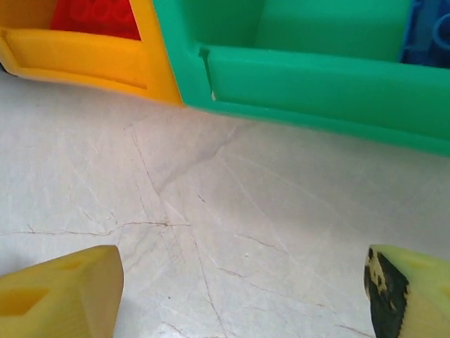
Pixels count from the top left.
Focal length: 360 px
| shift to point the gripper at the green bin at <352, 95> (cm) | 3 to the right; 3 up |
| the green bin at <352, 95> range from camera (cm) | 11 |
